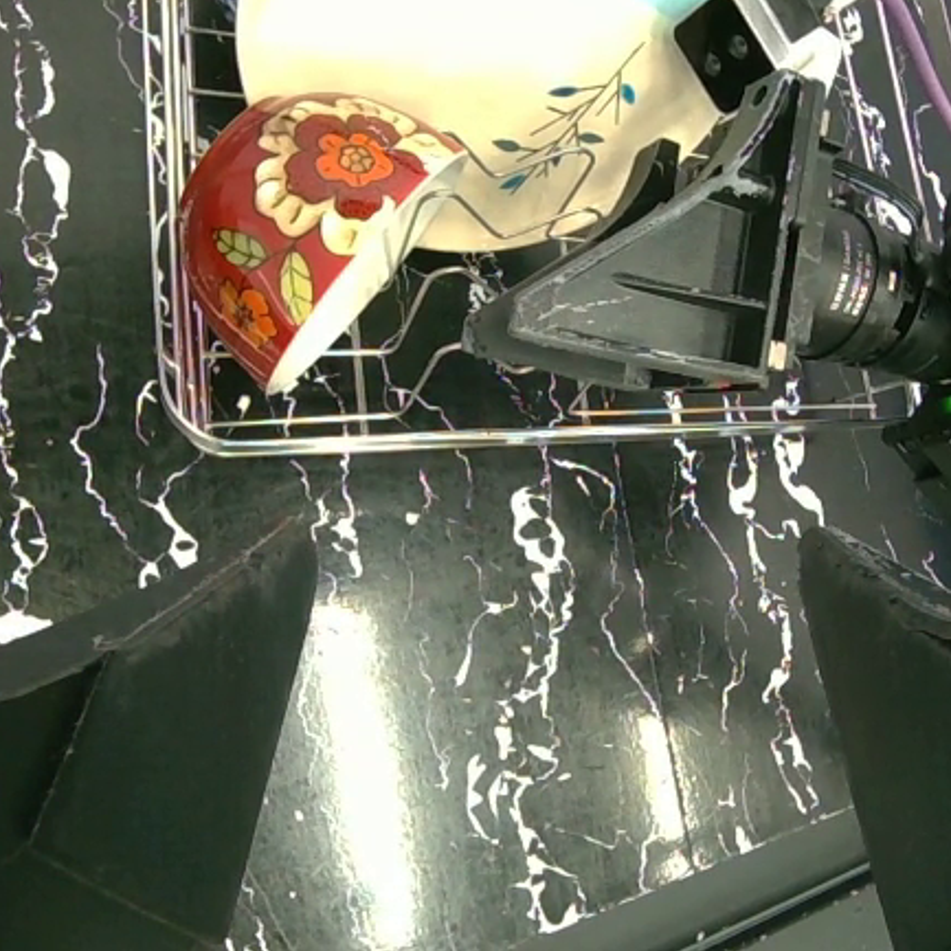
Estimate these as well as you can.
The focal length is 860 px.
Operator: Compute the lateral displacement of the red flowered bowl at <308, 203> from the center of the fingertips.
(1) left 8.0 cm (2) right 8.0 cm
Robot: (1) left 8.0 cm
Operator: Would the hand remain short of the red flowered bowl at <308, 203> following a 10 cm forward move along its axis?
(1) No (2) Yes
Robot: (2) Yes
